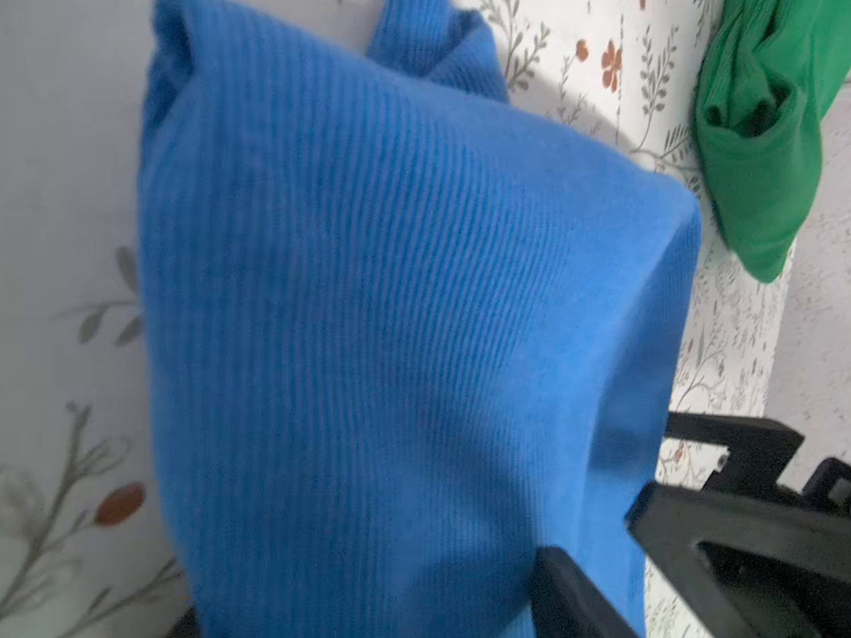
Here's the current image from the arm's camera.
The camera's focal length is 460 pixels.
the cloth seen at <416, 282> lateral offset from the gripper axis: Right by 0.1 inches.
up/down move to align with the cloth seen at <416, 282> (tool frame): Up by 2.3 inches.
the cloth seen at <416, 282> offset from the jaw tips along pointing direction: 0.3 inches.
